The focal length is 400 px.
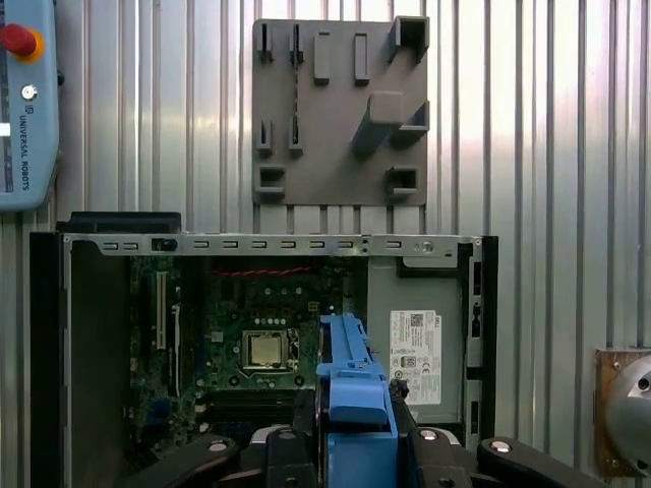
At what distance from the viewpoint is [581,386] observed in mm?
494

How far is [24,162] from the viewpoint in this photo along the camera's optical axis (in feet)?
1.40

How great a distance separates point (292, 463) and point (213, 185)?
1.370ft

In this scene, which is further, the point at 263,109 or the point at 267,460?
the point at 263,109

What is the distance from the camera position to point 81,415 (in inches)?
12.98

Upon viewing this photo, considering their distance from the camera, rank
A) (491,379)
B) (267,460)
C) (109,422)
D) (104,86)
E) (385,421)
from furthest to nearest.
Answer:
1. (104,86)
2. (109,422)
3. (491,379)
4. (385,421)
5. (267,460)

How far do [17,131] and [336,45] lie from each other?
362 mm

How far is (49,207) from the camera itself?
0.47m

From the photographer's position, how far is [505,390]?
1.612ft

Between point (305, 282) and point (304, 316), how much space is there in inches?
1.57

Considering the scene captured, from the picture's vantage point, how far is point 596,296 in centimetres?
49.4

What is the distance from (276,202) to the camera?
0.47 metres

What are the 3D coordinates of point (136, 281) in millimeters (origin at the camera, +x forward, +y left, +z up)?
(456, 215, -37)

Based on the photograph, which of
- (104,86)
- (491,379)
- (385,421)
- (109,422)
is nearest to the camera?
(385,421)

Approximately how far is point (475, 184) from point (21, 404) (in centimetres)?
60.1

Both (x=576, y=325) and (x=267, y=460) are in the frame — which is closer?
(x=267, y=460)

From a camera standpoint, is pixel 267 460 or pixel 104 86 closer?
pixel 267 460

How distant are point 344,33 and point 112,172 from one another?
31.7 cm

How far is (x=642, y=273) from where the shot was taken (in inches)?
19.55

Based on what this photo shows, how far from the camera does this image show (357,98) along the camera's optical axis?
0.47 meters

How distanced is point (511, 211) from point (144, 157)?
1.454 feet

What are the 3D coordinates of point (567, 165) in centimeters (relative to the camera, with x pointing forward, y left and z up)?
(49.1, -29.7, 10.3)

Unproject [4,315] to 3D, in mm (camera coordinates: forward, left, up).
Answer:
(466, 377, -79)
